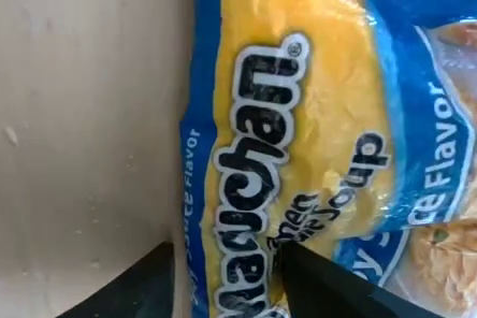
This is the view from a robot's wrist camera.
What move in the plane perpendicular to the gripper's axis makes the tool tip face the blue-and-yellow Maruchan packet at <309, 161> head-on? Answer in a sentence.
The move is 0.6 inches right and 1.4 inches up.

